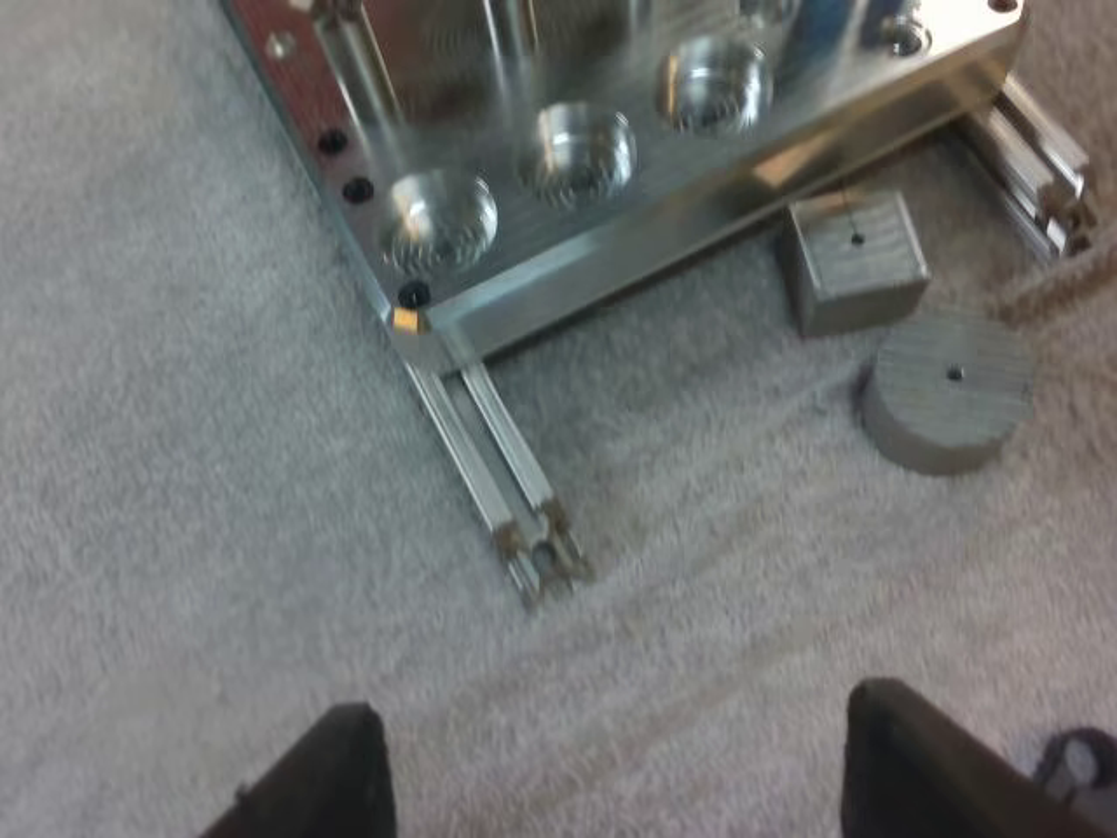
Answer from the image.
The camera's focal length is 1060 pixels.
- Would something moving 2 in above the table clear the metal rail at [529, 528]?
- yes
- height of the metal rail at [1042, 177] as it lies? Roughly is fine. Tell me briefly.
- I'd say 1 in.
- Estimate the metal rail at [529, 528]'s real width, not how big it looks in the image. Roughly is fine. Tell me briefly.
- 1 in or so.
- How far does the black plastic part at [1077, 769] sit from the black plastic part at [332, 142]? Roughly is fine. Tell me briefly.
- It's about 12 in.
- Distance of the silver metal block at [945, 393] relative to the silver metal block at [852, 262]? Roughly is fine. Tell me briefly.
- roughly 2 in
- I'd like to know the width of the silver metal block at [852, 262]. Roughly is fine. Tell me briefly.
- It's about 2 in across.
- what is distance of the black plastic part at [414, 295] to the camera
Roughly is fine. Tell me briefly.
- It's roughly 13 in from the lens.
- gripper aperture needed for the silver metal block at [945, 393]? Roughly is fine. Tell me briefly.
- Maybe 2 in.
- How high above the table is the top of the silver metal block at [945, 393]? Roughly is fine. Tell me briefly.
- It reaches 1 in.
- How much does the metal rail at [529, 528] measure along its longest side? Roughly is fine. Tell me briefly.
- Around 3 in, longest side.
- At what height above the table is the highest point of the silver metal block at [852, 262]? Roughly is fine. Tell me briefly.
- Its top is 1 in up.
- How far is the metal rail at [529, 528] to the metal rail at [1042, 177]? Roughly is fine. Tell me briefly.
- The distance is about 9 in.
